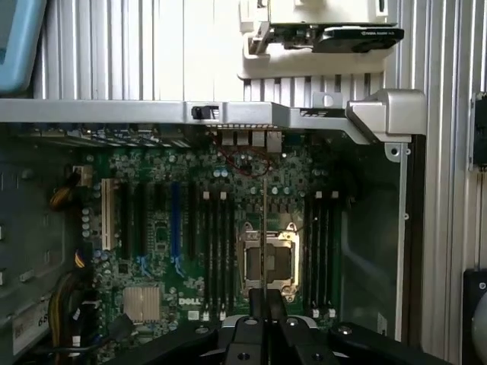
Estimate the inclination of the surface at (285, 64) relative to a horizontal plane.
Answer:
48 degrees
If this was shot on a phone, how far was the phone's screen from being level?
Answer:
3 degrees
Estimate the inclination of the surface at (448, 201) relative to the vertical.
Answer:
90 degrees
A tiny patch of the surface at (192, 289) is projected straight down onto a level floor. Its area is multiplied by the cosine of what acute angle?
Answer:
1 degree
